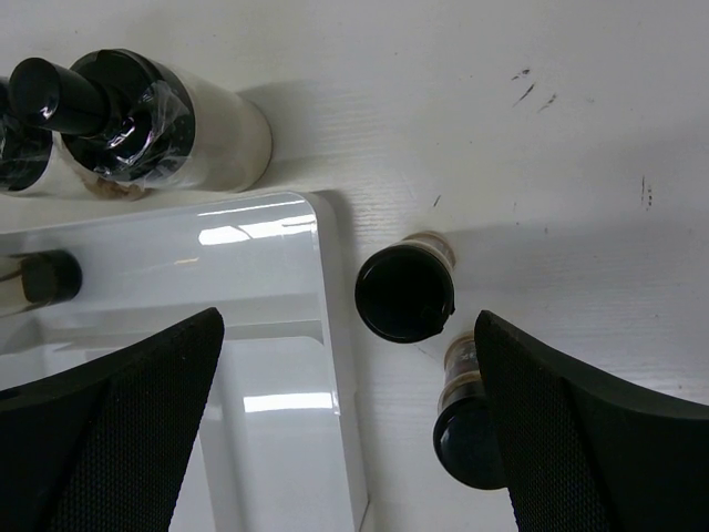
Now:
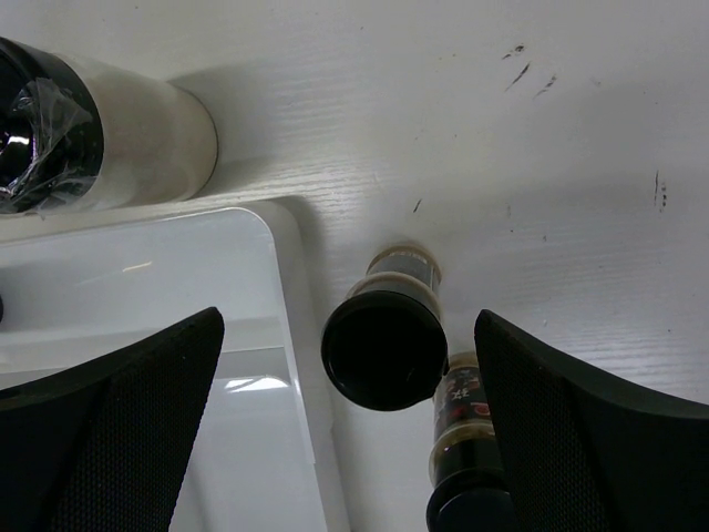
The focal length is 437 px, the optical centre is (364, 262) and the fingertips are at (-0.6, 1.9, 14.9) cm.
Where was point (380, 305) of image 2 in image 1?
[404, 255]
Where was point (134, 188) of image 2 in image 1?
[207, 174]
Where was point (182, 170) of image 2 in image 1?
[242, 165]
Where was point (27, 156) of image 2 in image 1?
[144, 138]
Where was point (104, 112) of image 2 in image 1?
[196, 110]
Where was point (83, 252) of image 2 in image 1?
[152, 232]
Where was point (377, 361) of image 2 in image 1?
[398, 300]
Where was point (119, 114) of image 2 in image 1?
[206, 112]
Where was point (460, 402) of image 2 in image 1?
[467, 361]
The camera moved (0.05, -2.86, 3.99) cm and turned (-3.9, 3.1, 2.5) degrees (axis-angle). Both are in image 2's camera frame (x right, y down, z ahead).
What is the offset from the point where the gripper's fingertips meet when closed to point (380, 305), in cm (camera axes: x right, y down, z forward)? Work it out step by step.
Match in image 1: (404, 255)
Lens distortion: small
Corrected for the turn = (404, 255) rotated by (3.9, -3.1, -2.5) degrees = (379, 224)
Parallax in y = 224 - 305 = -81 px
Pixels from centre = 224 - 262 = -38 px
Depth = (focal length * move down - pixels from centre * move ahead) / parallax = (437 * (-2.86) - (-38) * 3.99) / (-81) = (-1249.82 - (-151.62)) / (-81) = -1098.2 / (-81) = 13.6 cm
Right of the camera = (x - centre x) * depth / focal length = (380 - 364) * 13.6 / 437 = 0.5 cm
Down from the camera = (y - centre y) * depth / focal length = (305 - 262) * 13.6 / 437 = 1.3 cm
Offset = (right, down, depth) - fingertips = (0.5, 1.3, 13.6) - (-0.6, 1.9, 14.9) = (1.1, -0.6, -1.3) cm
Between the fingers? maybe
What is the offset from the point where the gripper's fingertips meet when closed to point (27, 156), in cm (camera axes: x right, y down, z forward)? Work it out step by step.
Match in image 1: (144, 138)
Lens distortion: small
Corrected for the turn = (144, 138) rotated by (3.9, -3.1, -2.5) degrees = (102, 112)
Parallax in x = 102 - 27 = 75 px
Pixels from centre = 102 - 364 = -262 px
Depth = (focal length * move right - pixels from centre * move ahead) / parallax = (437 * 0.05 - (-262) * 3.99) / 75 = (21.85 - (-1045.38)) / 75 = 1067.23 / 75 = 14.2 cm
Right of the camera: about -11.1 cm
Down from the camera: about -3.5 cm
Offset = (right, down, depth) - fingertips = (-11.1, -3.5, 14.2) - (-0.6, 1.9, 14.9) = (-10.5, -5.4, -0.7) cm
Between the fingers? no
